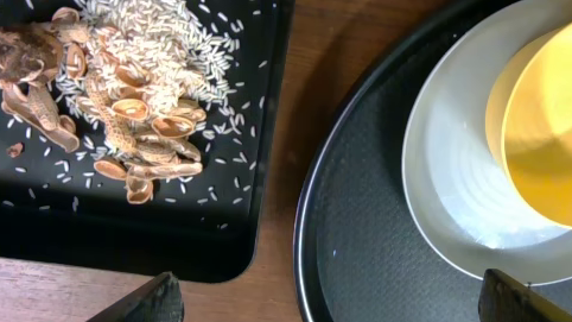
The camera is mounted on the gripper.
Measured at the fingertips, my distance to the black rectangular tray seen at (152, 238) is 0.196 m.
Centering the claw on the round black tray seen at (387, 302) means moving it 0.040 m to the right and 0.149 m down.
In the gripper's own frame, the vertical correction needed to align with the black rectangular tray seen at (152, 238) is 0.086 m down.
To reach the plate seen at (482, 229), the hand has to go right.
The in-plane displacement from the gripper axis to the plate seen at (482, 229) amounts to 0.103 m to the right and 0.091 m down.
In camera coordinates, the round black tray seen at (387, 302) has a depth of 0.282 m.
